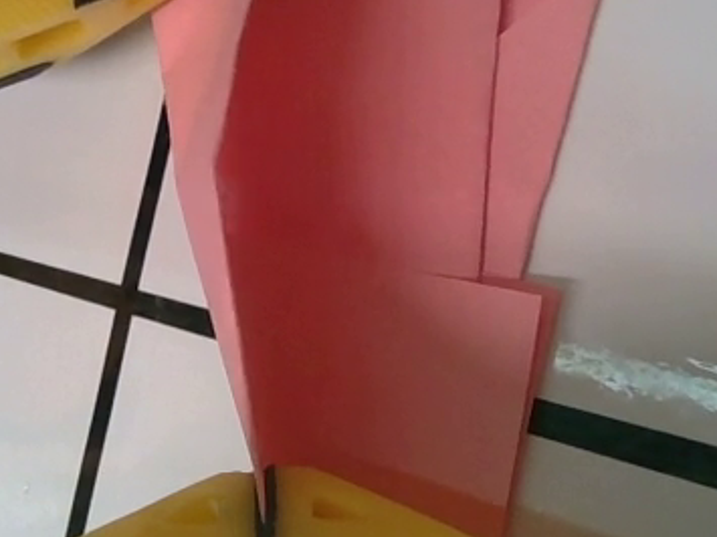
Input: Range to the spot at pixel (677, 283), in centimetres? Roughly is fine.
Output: 9 cm
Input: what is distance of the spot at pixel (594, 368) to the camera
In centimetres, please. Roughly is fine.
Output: 9 cm
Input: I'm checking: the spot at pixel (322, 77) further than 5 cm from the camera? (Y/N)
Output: Y
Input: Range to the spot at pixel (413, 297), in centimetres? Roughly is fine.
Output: 10 cm
